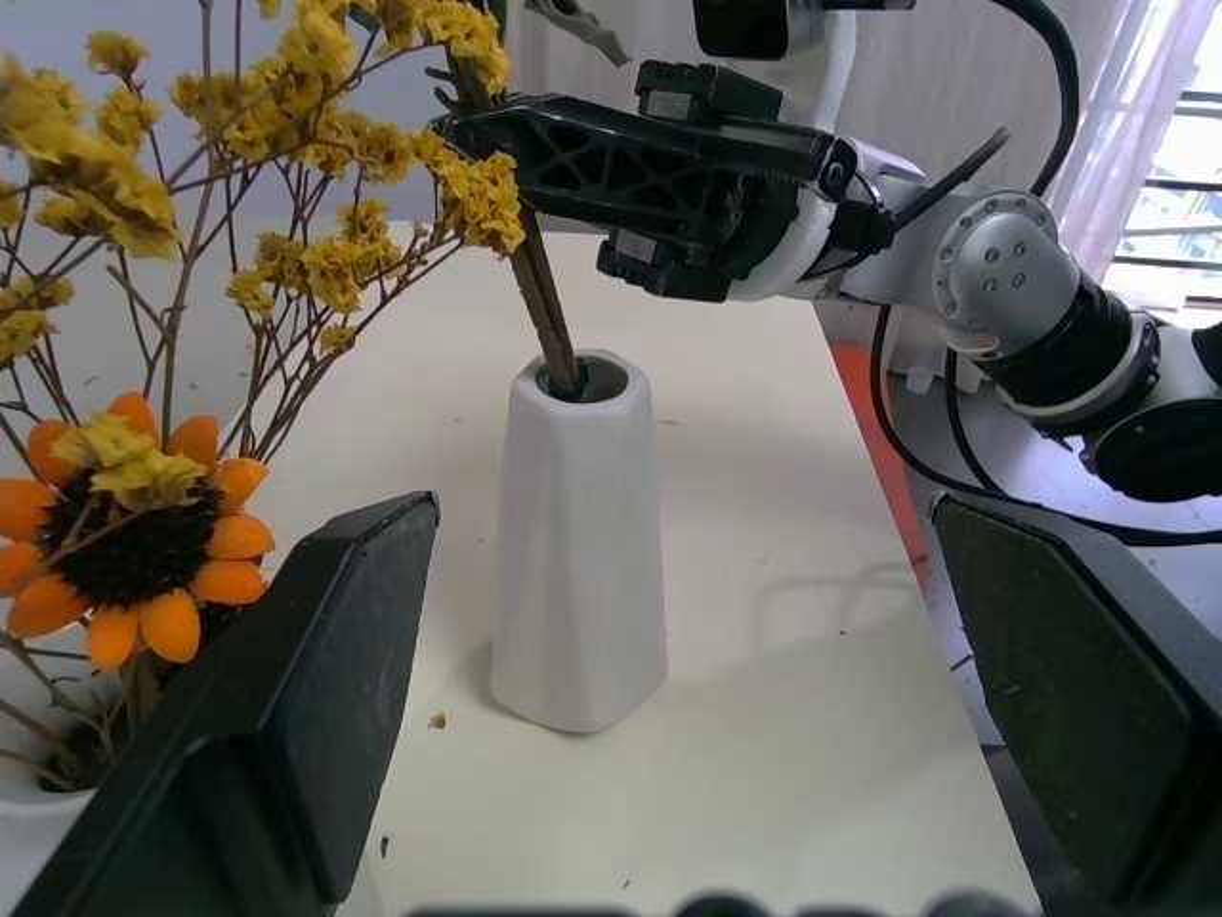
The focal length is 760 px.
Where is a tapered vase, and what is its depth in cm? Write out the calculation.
Location: (579, 554)
Edge pixels: (494, 538), (659, 544)
Size in pixels = √((659 - 494)² + (544 - 538)²) = 165 px
True size ≈ 5.9 cm
Depth = focal length × true size / size in pixels = 760 × 5.9 / 165 = 27.2 cm
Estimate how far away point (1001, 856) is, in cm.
26.5
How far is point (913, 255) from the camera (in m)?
0.27
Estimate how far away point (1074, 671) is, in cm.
7.2
